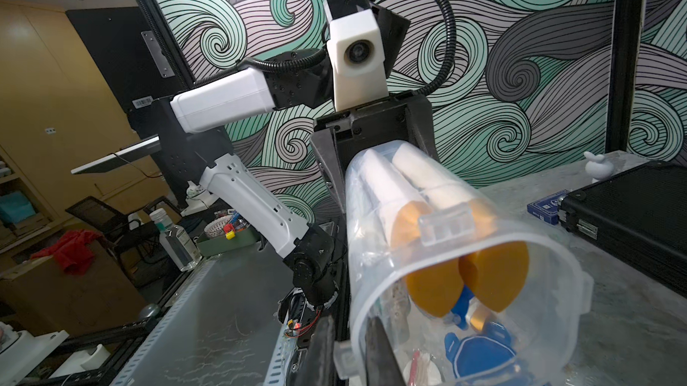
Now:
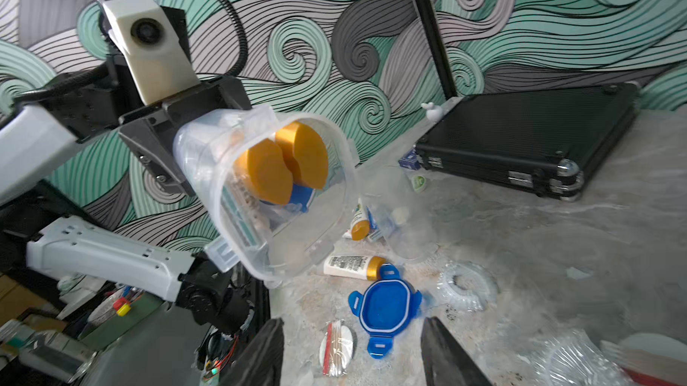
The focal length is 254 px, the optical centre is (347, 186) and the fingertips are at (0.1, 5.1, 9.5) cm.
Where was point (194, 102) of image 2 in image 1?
[378, 117]
